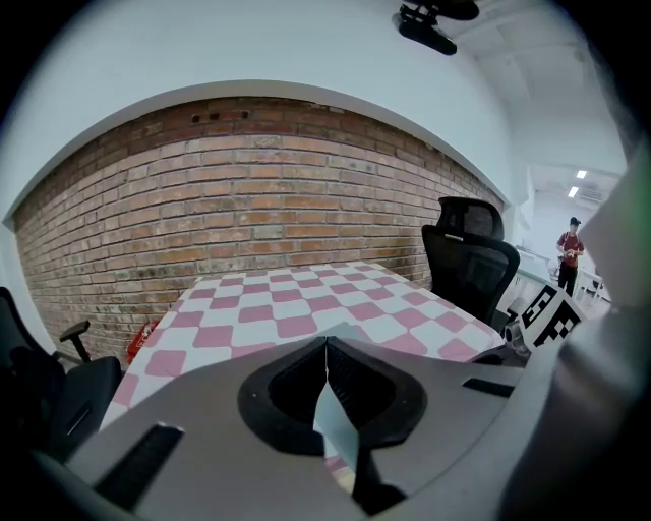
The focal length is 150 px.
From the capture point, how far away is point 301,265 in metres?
0.657

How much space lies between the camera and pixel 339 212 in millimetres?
644

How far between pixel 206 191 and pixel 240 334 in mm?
506

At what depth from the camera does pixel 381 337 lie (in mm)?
286

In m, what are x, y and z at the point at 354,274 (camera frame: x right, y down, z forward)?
(0.112, 0.050, 0.601)

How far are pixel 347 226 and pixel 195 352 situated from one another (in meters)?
0.665

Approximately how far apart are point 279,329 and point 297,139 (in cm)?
64.4

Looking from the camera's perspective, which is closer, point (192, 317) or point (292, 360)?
point (292, 360)

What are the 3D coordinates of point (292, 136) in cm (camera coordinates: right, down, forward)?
(-12.9, -47.8, 48.7)

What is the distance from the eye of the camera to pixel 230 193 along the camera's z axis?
48.1 cm

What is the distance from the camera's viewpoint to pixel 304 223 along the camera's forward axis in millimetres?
609

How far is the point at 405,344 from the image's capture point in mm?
263

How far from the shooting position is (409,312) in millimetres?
361

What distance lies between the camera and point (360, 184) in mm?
638

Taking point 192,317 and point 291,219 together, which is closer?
point 192,317

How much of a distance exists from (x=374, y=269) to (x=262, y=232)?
492 millimetres

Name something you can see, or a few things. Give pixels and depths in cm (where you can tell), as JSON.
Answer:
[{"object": "brick wall", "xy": [255, 194], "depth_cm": 51.4}, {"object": "person", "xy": [570, 249]}]

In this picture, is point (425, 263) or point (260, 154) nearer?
point (260, 154)
